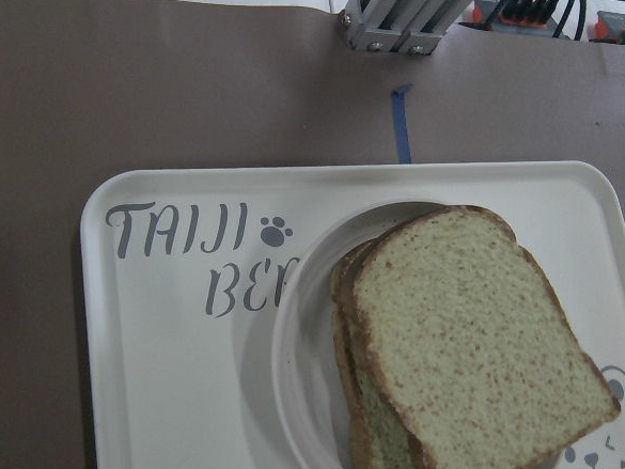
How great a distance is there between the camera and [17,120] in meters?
0.275

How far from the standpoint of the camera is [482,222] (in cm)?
28.2

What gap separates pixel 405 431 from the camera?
25.1 cm

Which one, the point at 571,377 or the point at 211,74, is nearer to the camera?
the point at 571,377

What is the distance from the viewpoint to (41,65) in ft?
0.938

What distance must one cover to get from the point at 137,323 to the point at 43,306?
0.048 m

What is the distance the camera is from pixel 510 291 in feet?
0.909

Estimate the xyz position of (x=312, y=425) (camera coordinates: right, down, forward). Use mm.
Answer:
(0, 110, 284)

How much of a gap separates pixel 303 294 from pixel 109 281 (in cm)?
10.9

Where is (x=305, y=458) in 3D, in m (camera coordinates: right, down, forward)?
(-0.004, 0.126, 0.277)

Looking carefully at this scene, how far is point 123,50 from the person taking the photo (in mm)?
304

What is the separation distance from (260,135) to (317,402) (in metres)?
0.169

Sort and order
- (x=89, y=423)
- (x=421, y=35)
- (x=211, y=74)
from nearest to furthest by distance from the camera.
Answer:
(x=89, y=423) < (x=211, y=74) < (x=421, y=35)

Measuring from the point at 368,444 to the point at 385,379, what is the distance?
4.8 centimetres

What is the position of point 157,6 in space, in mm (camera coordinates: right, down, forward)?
(-99, -145, 318)

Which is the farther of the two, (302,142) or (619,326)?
(619,326)

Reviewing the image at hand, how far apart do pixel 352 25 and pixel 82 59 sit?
177 millimetres

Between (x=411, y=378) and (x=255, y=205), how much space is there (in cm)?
13.6

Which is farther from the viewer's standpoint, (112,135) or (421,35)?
(421,35)

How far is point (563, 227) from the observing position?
0.378m

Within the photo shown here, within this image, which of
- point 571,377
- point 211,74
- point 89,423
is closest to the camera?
point 89,423

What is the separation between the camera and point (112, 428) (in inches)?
9.89

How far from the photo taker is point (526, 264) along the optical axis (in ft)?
0.929
